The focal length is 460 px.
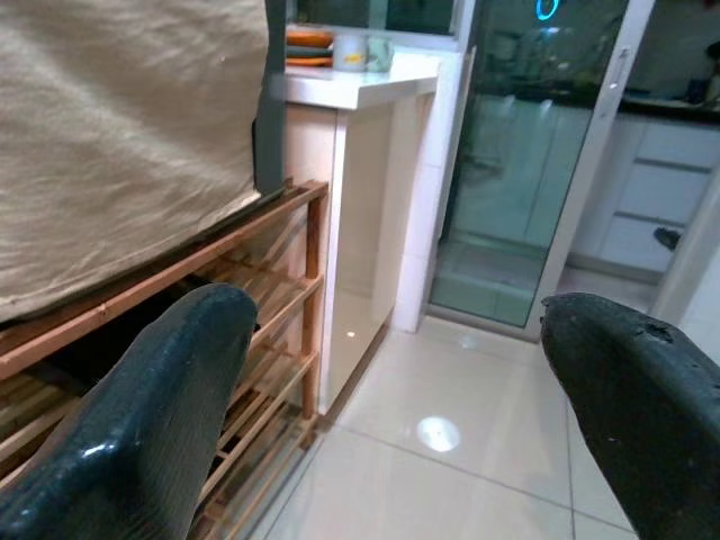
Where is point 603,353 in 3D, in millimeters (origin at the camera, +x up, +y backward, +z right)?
(-16, -80, 43)

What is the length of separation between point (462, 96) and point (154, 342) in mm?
1253

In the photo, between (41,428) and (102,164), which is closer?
(102,164)

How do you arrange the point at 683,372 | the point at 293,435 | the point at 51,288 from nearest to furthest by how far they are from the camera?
1. the point at 683,372
2. the point at 51,288
3. the point at 293,435

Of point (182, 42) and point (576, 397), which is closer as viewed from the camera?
point (576, 397)

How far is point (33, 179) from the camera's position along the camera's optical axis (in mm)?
339

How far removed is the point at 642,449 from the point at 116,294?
44.9cm

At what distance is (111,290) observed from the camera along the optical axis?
429mm

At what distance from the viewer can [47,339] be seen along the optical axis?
36.7cm

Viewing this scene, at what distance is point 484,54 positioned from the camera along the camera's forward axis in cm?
121.0

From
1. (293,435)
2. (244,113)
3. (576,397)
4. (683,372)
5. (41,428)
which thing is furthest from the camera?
(293,435)

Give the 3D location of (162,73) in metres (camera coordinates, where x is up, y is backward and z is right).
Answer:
(0.172, -0.416, -0.176)

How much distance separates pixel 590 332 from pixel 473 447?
1.10 metres

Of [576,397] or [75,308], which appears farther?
[75,308]

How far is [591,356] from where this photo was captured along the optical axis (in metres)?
0.08

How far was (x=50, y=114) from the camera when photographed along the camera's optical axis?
1.108 feet

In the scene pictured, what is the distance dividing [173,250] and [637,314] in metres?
0.48

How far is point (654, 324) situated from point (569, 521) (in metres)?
1.07

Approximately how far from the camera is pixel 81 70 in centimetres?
35.1

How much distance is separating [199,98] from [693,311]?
48.71 inches

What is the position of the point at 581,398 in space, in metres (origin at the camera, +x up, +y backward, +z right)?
(-0.026, -0.089, 0.043)

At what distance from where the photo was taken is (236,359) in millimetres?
95

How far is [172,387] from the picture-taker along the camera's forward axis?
0.07m
